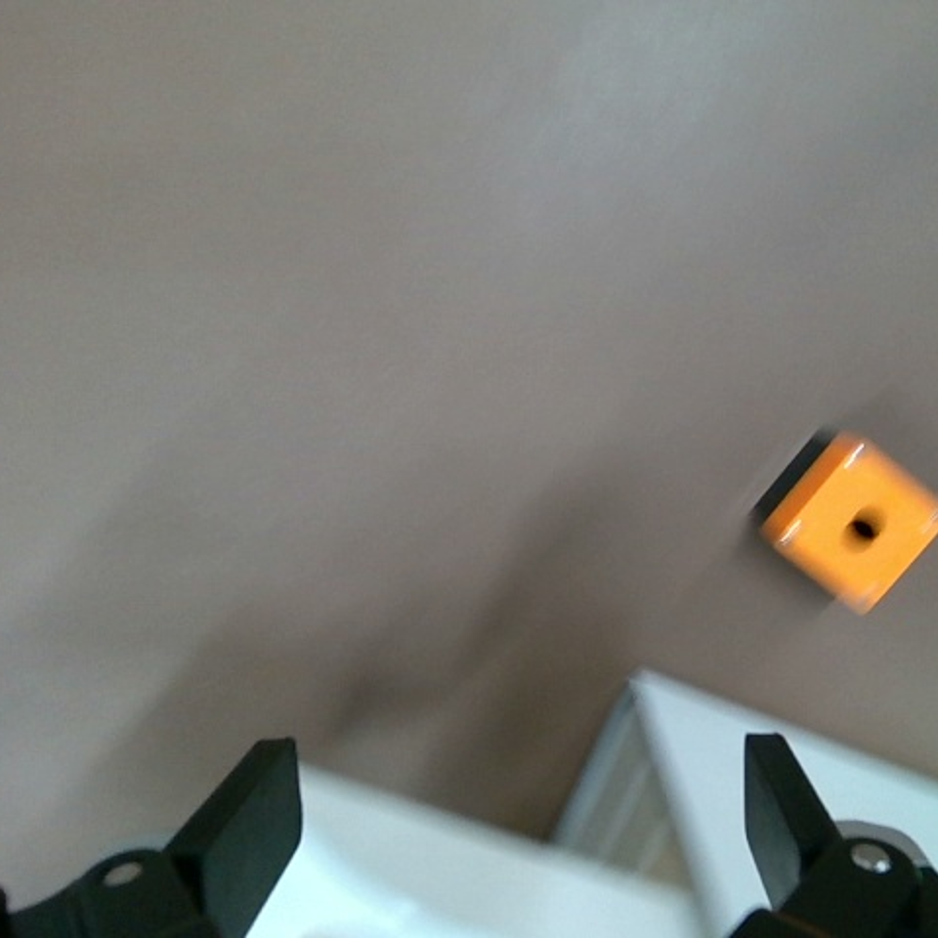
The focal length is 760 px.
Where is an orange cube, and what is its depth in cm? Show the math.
Pixel: (843, 512)
Opposite edges: (789, 467), (908, 566)
Apparent size = √((908 - 789)² + (566 - 467)²) = 155 px
Actual size ≈ 9.8 cm
Distance from the camera = focal length × actual size / apparent size = 760 × 9.8 / 155 = 48.1 cm
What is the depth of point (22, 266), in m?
0.460
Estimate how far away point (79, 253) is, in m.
0.460
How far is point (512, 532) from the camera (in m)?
0.512
